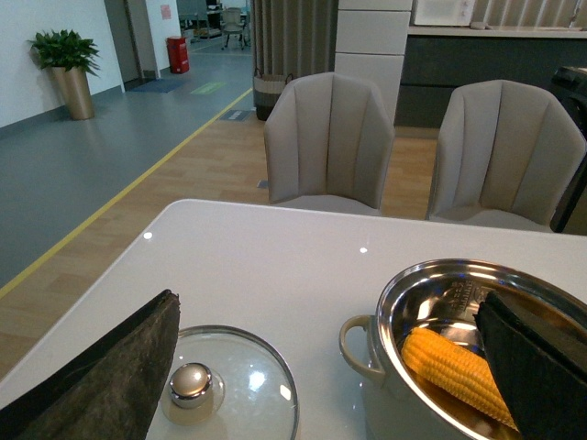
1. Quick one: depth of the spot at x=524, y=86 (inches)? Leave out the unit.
47.7
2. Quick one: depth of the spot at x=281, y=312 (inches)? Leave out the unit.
22.7
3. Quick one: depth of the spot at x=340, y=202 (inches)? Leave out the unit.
58.6
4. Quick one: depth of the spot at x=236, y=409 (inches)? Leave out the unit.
17.1
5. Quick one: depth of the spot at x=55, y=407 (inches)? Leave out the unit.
2.4
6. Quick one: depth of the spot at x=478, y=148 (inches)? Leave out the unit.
51.7
